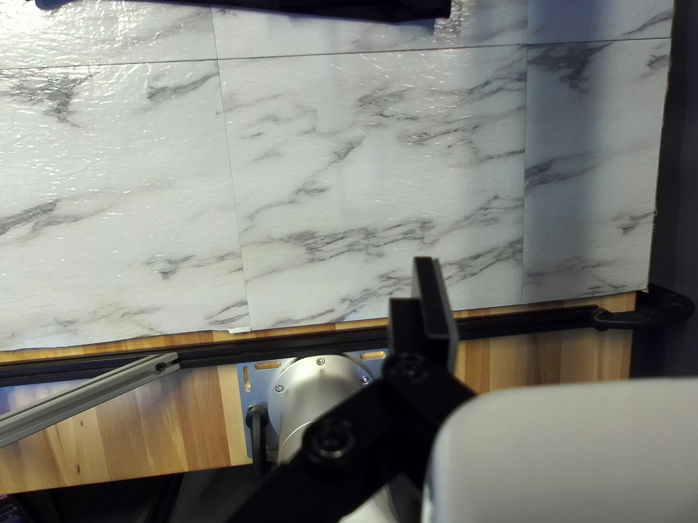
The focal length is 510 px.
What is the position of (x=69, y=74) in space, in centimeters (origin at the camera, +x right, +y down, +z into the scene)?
(-25.8, -17.2, 48.0)

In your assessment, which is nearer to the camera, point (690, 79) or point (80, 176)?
point (80, 176)

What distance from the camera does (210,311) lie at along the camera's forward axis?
54.8 centimetres

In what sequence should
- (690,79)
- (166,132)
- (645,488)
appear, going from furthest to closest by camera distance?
(690,79), (166,132), (645,488)

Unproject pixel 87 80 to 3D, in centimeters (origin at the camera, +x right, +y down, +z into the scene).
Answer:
(-24.2, -16.8, 48.2)

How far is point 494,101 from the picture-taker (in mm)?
520

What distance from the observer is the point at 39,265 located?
520 millimetres

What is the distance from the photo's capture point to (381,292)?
0.560 meters

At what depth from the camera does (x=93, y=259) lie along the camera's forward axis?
523mm

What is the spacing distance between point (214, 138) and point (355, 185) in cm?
14.6

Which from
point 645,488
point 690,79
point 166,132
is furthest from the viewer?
point 690,79

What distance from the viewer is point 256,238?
0.533 m

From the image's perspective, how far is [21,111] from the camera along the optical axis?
0.484m

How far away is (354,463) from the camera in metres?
0.093

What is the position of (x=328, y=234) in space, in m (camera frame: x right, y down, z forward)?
(-0.021, -0.028, 0.539)

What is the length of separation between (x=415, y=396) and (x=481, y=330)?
0.499 m

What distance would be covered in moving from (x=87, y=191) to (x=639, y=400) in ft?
1.748

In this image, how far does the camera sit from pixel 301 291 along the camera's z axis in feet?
1.810

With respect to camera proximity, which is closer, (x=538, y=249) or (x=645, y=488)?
(x=645, y=488)

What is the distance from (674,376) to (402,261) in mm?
370

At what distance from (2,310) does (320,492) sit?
55.9 centimetres

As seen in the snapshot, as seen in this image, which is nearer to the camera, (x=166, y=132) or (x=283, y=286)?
(x=166, y=132)

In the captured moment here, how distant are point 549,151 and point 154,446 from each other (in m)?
0.546
